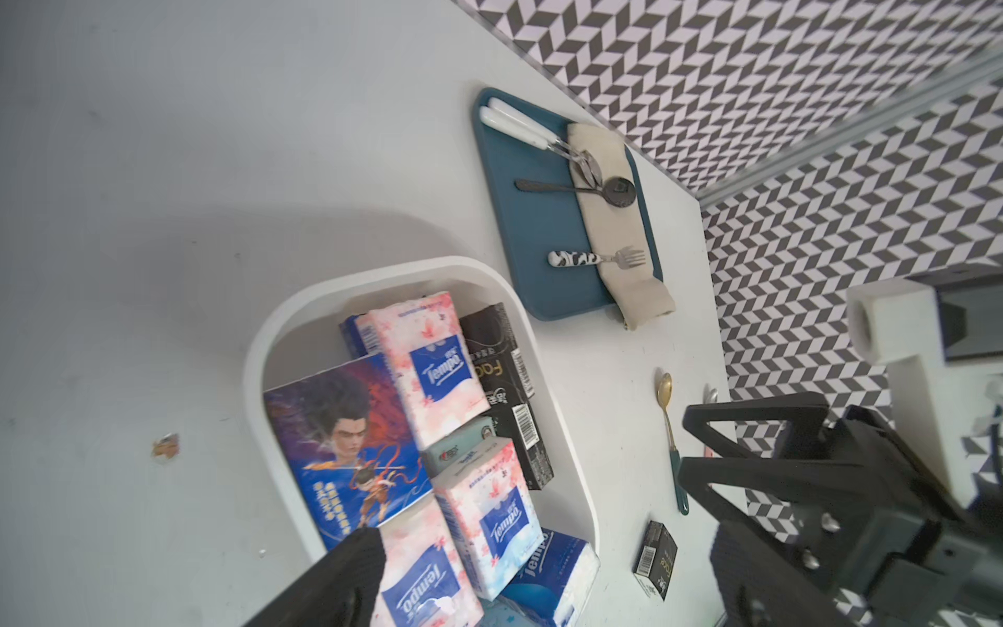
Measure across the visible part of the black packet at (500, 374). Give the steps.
Real size: about 13.0 cm
Edges: (485, 308), (528, 488)
Apparent size = sqrt((528 - 485)^2 + (488 - 308)^2) = 185 px
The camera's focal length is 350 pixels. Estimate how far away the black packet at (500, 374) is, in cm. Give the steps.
Distance = focal length * real size / apparent size = 350 * 13.0 / 185 = 24.6 cm
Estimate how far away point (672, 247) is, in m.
0.607
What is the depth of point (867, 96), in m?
0.571
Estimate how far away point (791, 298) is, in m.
0.681
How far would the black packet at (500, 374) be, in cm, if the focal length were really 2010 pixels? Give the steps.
Distance = focal length * real size / apparent size = 2010 * 13.0 / 185 = 141.2 cm
